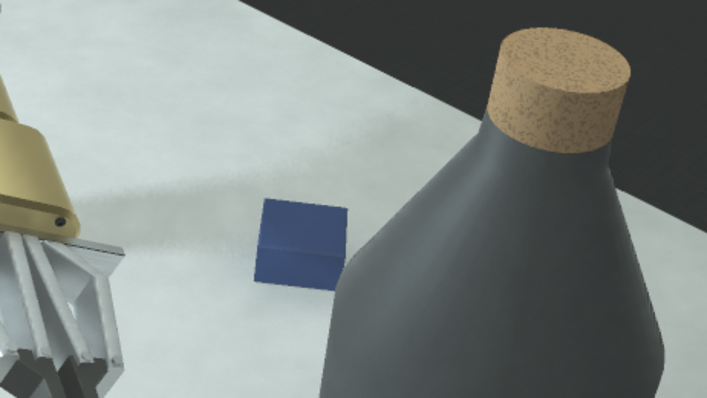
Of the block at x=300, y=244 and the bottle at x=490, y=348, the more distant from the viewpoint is the block.
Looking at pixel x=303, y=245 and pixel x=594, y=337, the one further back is pixel x=303, y=245.
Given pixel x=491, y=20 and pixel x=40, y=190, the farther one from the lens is pixel x=491, y=20.
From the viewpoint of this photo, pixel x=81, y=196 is 0.74 metres away.
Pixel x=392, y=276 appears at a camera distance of 0.31 metres.
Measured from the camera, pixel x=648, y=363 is 0.31 metres away.
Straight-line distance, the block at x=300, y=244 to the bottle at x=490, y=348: 0.40 metres.
